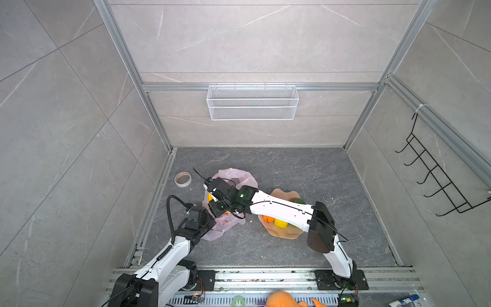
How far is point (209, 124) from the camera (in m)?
1.14
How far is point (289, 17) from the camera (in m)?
0.73
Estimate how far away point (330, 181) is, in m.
1.07
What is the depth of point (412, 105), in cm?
74.8
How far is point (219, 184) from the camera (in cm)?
60.5
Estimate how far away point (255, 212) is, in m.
0.57
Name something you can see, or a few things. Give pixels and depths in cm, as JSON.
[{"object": "black wire hook rack", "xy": [460, 204], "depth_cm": 59.5}, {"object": "masking tape roll", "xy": [179, 173], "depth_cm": 107.3}, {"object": "white wire mesh basket", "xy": [226, 105], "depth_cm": 89.8}]
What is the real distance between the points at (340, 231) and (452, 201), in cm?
40.9
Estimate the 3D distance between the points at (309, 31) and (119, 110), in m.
0.86
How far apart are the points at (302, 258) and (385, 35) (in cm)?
100.8
